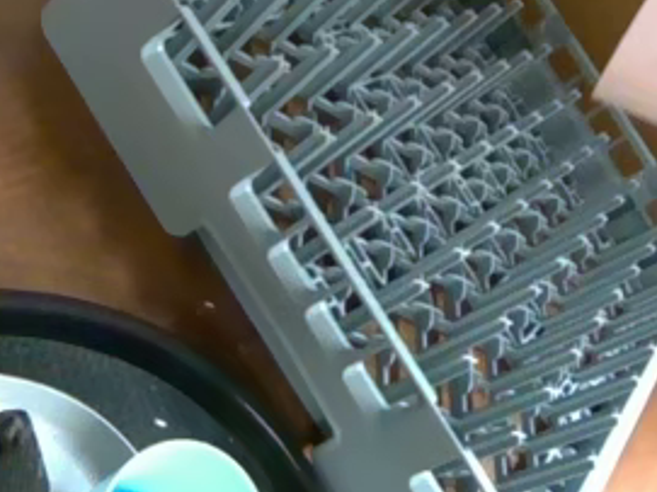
Of the surface at (90, 47) and the surface at (282, 144), the one farther from the camera is the surface at (282, 144).
Measured from the camera, the surface at (90, 420) is 15.6 inches away.
Comparing how far the surface at (476, 313) and the surface at (170, 156) are from the camera, the farther is the surface at (476, 313).
Between the surface at (47, 163) and the surface at (313, 73), the lens is nearest to the surface at (47, 163).
